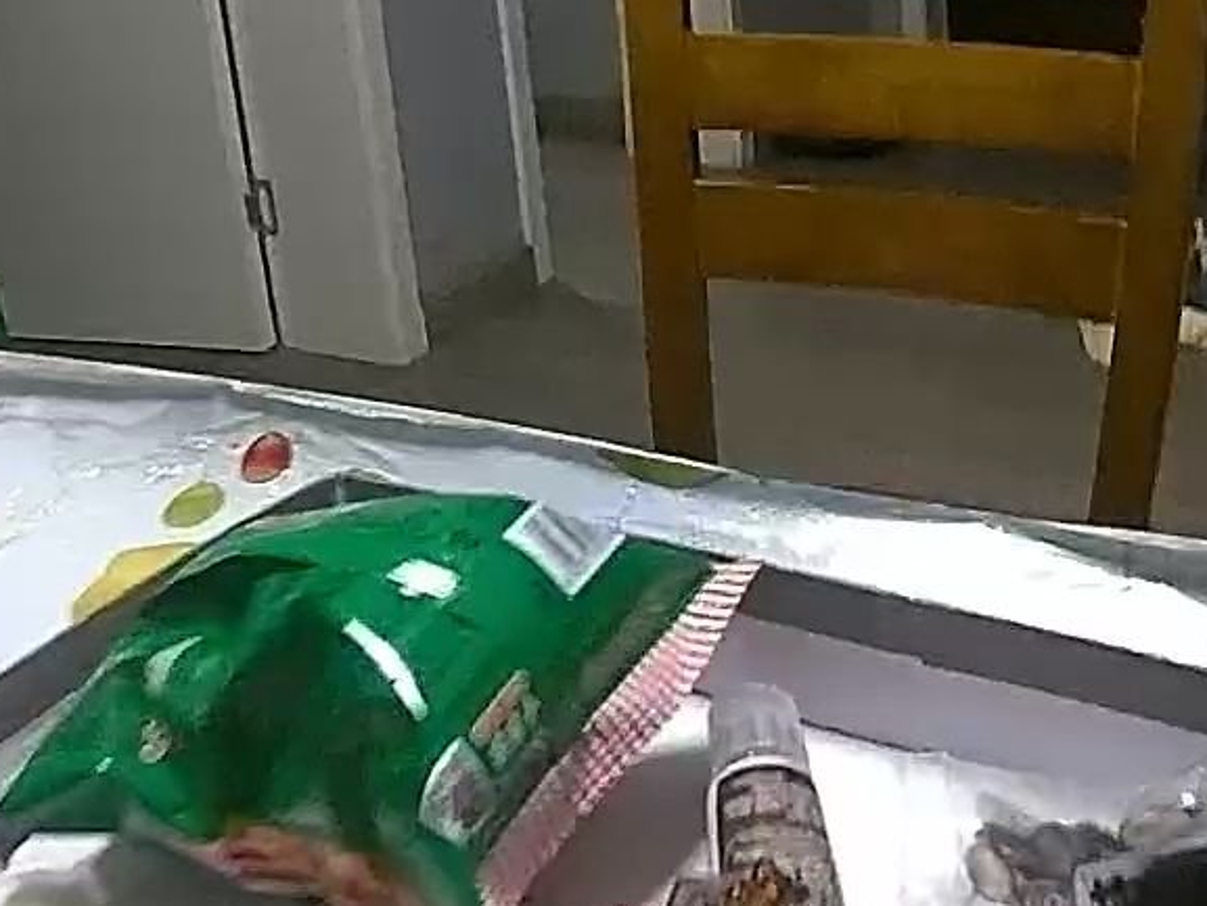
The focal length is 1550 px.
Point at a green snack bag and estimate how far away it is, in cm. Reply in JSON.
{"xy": [373, 708], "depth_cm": 25.3}
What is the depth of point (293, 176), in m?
2.488
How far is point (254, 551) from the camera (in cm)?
28.1
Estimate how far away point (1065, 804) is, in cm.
28.9
